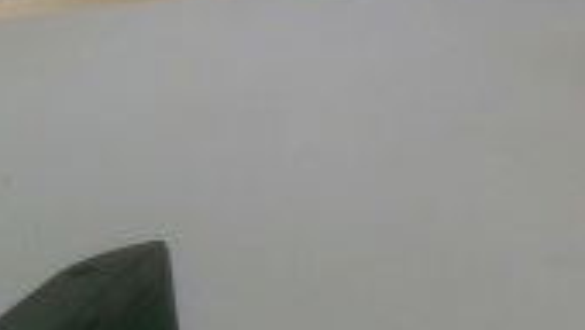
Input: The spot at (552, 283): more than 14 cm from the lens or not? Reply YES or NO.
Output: YES
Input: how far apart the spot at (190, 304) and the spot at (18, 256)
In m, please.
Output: 0.056 m
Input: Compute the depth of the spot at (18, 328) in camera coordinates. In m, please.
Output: 0.077 m
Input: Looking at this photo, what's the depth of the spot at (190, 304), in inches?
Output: 8.6 in
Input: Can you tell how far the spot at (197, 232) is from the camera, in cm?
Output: 24.8 cm
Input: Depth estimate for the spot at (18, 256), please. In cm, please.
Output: 23.9 cm
